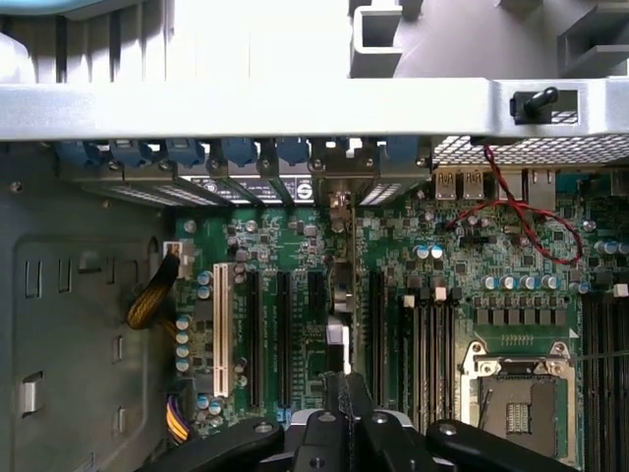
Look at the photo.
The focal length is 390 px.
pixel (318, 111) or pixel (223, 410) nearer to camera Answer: Should be pixel (318, 111).
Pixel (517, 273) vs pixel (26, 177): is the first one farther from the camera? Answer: Yes.
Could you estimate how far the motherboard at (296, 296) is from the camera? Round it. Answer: Estimated at 26 centimeters.
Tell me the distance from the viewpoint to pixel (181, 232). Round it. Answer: That's 27 centimeters.
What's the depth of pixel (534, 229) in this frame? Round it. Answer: It's about 26 centimeters away.
